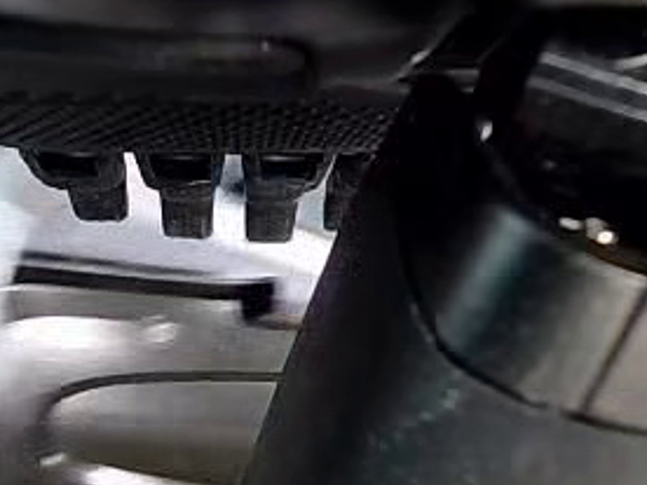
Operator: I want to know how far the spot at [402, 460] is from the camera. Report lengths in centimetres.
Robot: 6.8 cm
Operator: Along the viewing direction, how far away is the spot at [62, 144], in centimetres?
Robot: 9.3 cm
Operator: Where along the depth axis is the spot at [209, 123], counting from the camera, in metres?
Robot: 0.090 m
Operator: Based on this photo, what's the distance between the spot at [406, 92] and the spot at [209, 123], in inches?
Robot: 1.1 in
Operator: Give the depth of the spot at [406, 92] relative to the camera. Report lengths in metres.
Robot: 0.073 m
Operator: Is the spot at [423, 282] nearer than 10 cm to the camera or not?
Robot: yes
